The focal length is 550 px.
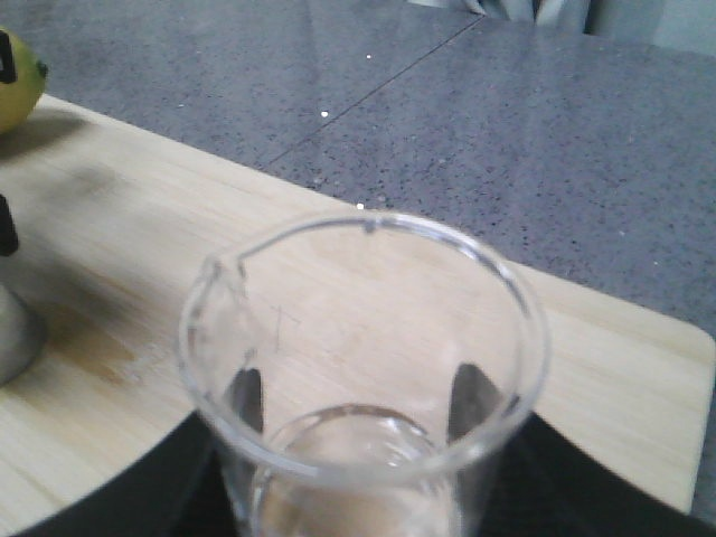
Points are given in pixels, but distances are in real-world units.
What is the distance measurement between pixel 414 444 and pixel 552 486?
0.05 metres

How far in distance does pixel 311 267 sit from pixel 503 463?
0.193ft

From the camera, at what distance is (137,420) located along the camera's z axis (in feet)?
0.51

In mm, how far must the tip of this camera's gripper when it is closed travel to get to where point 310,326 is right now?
21

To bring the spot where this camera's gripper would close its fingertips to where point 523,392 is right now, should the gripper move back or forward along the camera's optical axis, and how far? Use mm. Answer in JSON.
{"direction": "forward", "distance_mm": 21}

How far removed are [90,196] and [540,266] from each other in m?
0.20

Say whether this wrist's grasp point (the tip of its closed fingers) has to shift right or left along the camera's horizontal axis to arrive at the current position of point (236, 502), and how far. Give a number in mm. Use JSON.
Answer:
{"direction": "left", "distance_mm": 22}

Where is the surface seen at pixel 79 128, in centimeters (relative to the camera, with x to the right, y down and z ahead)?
(-14.9, -6.8, 29.2)

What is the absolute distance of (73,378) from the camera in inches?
6.53

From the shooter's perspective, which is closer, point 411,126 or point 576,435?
point 576,435

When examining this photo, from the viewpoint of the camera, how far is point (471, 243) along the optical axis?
222mm

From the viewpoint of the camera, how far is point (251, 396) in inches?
4.03

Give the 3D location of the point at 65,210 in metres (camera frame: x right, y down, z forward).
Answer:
(-0.126, -0.019, 0.234)

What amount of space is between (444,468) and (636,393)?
3.97 inches

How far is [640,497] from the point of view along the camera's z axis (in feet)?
0.23

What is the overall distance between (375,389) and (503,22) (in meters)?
0.42

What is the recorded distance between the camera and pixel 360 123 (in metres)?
0.33

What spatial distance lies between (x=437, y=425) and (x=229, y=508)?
53 millimetres

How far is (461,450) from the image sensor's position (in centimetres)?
9.3

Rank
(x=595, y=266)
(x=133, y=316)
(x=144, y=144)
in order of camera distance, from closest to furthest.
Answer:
(x=133, y=316), (x=595, y=266), (x=144, y=144)

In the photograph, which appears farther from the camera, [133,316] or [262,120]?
[262,120]

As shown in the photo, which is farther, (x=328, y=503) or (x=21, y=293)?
(x=21, y=293)

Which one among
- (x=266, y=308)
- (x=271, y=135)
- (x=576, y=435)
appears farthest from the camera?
(x=271, y=135)

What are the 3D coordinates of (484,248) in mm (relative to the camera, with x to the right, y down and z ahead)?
(46, -3, 203)

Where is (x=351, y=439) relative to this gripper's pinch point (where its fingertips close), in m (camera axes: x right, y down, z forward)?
(-0.003, 0.009, 0.007)

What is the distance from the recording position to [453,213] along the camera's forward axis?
261 mm

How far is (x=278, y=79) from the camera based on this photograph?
384 millimetres
